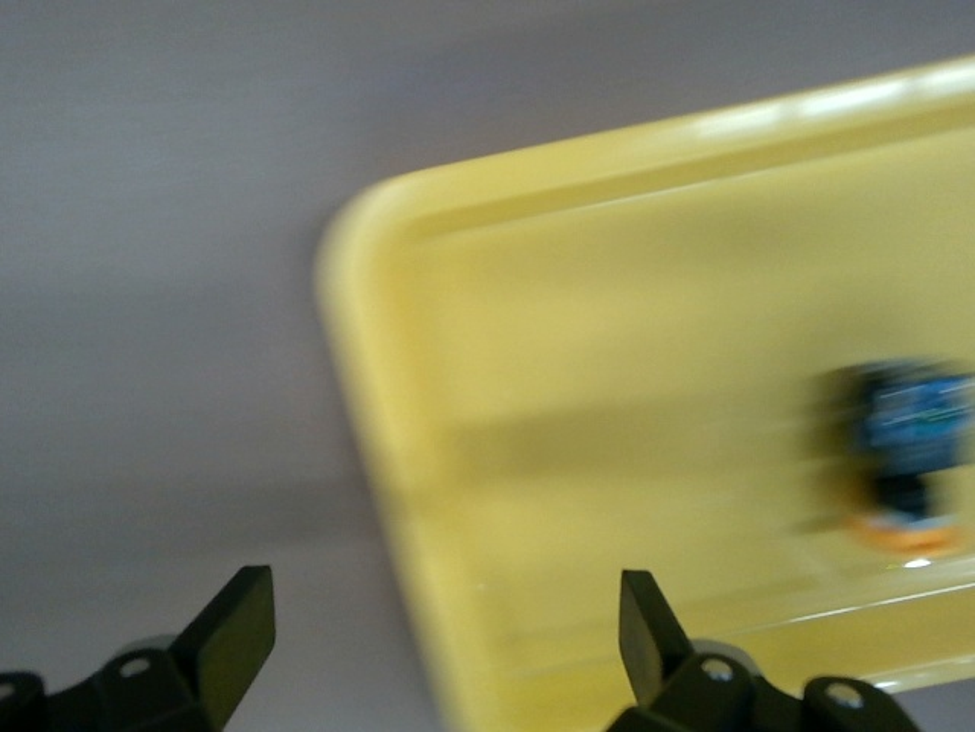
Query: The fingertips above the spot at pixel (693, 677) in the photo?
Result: yes
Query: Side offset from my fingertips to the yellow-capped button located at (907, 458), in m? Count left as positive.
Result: -0.176
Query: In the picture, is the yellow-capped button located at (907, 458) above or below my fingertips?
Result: above
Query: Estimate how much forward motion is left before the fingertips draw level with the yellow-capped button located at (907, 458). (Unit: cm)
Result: 6.8
